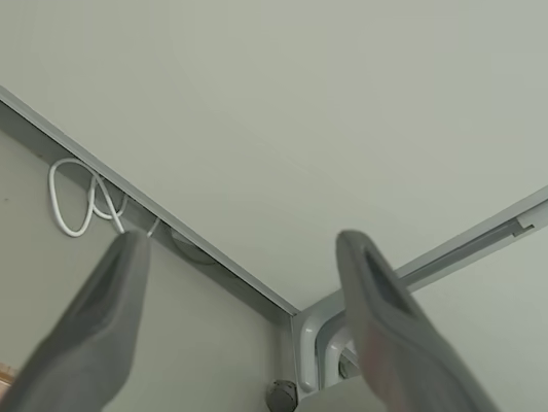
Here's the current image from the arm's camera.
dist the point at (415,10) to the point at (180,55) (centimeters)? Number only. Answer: 30.6
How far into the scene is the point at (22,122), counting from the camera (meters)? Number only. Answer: 0.798
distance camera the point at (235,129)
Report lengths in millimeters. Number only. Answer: 735
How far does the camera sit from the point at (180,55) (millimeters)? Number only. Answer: 666
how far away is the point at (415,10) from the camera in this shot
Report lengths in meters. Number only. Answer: 0.629
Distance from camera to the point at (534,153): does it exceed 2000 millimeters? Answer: no
